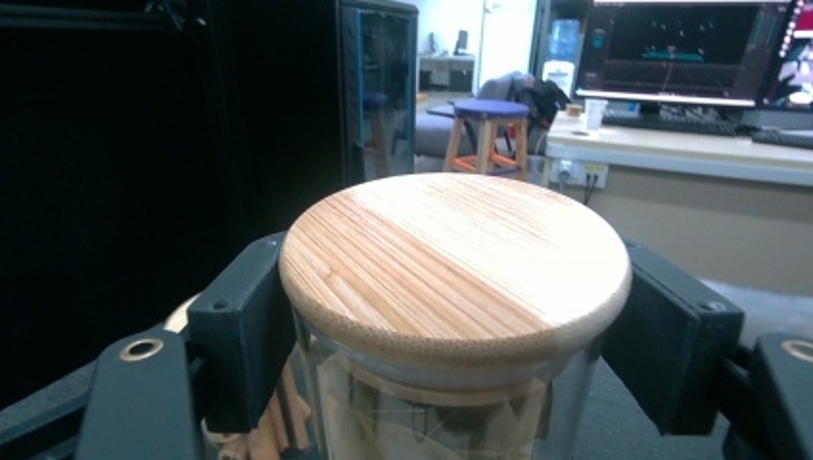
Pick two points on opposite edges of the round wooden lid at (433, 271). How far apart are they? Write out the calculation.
Real size ≈ 6.2 cm
Edges: (280, 271), (629, 271)
Apparent size = 629 - 280 = 349 px
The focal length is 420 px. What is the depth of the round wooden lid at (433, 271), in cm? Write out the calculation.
Distance = focal length * real size / apparent size = 420 * 6.2 / 349 = 7.5 cm
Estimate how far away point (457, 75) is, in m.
4.165
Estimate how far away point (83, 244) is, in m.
1.009
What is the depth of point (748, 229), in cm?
121.9
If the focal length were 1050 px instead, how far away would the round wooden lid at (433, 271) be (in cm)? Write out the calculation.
Distance = focal length * real size / apparent size = 1050 * 6.2 / 349 = 18.7 cm
